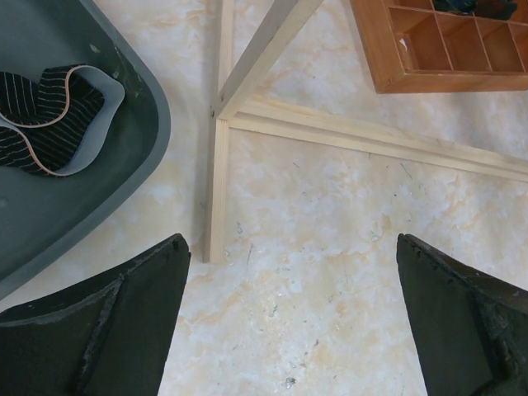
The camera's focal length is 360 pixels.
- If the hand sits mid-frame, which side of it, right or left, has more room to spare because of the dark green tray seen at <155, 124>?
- right
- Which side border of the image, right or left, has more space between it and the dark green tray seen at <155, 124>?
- right
